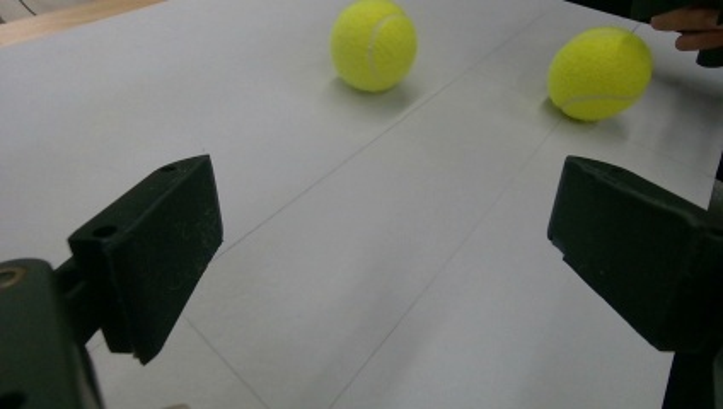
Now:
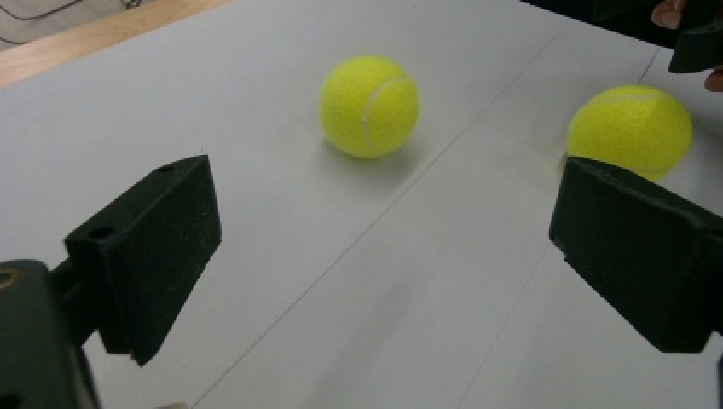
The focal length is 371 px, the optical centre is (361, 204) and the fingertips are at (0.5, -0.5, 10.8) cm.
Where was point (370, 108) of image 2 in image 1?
[375, 38]
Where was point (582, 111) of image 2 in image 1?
[559, 53]
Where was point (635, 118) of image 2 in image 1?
[602, 49]
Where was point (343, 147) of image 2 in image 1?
[351, 78]
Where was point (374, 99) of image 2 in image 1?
[378, 30]
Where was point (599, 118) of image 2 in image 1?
[572, 53]
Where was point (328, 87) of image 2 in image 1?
[339, 23]
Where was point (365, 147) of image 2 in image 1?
[370, 76]
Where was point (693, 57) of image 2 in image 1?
[647, 5]
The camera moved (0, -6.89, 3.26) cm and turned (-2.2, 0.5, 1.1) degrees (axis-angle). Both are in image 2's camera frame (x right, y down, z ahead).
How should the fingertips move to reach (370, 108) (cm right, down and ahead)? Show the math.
Same point in image 1: (375, 38)
Lens distortion: small
With the camera's turn undone = (375, 38) rotated by (2.2, -0.5, -1.1) degrees = (369, 20)
Parallax in y = 20 − 108 = -88 px
Pixels from centre = 20 − 204 = -184 px
Depth = (focal length × move down − pixels from centre × move ahead) / parallax = (371 × (-6.89) − (-184) × 3.26) / (-88) = (-2556.19 − (-599.84)) / (-88) = -1956.35 / (-88) = 22.2 cm
Right of the camera = (x − centre x) × depth / focal length = (370 − 361) × 22.2 / 371 = 0.5 cm
Down from the camera = (y − centre y) × depth / focal length = (108 − 204) × 22.2 / 371 = -5.7 cm
From the fingertips = (right, down, depth) − fingertips = (0.5, -5.7, 22.2) − (0.5, -0.5, 10.8) = (0.0, -5.2, 11.4) cm
Between the fingers? no
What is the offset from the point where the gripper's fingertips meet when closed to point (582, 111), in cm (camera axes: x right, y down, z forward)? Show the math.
Same point in image 1: (559, 53)
Lens distortion: small
With the camera's turn undone = (559, 53) rotated by (2.2, -0.5, -1.1) degrees = (555, 33)
Parallax in y = 33 − 111 = -78 px
Pixels from centre = 33 − 204 = -171 px
Depth = (focal length × move down − pixels from centre × move ahead) / parallax = (371 × (-6.89) − (-171) × 3.26) / (-78) = (-2556.19 − (-557.46)) / (-78) = -1998.73 / (-78) = 25.6 cm
Right of the camera ≈ 15.4 cm
Down from the camera ≈ -6.5 cm
From the fingertips = (right, down, depth) − fingertips = (15.4, -6.5, 25.6) − (0.5, -0.5, 10.8) = (14.9, -6.0, 14.8) cm
Between the fingers? no
